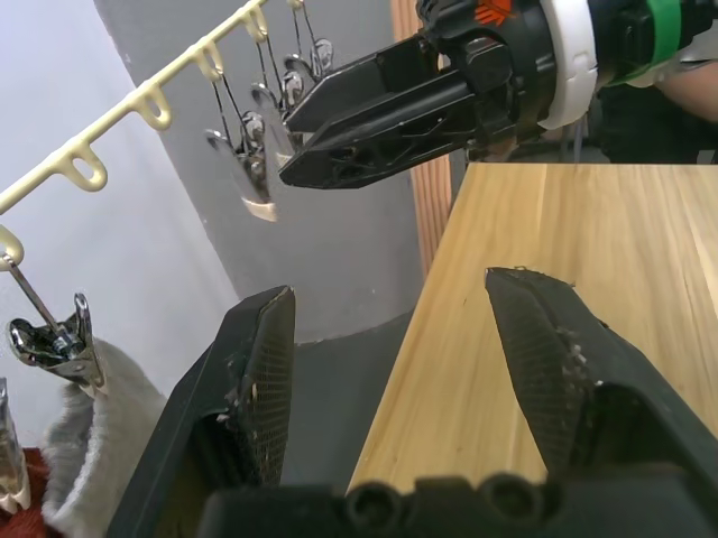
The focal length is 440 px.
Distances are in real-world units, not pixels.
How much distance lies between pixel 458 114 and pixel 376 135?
0.029 meters

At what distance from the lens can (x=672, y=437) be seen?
6.0 centimetres

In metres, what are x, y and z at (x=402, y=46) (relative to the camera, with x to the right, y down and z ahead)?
(0.016, -0.093, 0.183)

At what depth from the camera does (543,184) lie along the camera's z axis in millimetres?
534

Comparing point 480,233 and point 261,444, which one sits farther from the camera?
point 480,233

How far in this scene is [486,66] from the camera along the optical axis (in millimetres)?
141

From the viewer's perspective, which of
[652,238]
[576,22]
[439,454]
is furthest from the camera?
[652,238]

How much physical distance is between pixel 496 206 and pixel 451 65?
15.41 inches

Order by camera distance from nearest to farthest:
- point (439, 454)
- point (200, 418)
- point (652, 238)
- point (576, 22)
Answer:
1. point (200, 418)
2. point (576, 22)
3. point (439, 454)
4. point (652, 238)

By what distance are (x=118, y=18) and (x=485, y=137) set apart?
35.15 inches

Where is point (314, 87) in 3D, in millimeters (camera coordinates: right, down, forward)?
(-21, -78, 188)

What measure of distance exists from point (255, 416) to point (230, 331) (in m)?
0.016

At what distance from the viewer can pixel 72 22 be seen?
28.90 inches

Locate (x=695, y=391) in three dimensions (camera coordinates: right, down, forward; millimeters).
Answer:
(234, 87, 309)

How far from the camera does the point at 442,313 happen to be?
0.412 m

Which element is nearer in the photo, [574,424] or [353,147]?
[574,424]

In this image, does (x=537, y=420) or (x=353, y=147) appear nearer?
(x=537, y=420)

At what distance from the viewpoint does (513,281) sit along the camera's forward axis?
0.092 m

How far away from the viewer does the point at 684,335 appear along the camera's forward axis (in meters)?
0.346

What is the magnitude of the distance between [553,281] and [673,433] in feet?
0.110

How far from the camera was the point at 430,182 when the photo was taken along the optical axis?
1.956 ft

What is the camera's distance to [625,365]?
0.066m

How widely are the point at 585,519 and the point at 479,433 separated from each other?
29.1cm
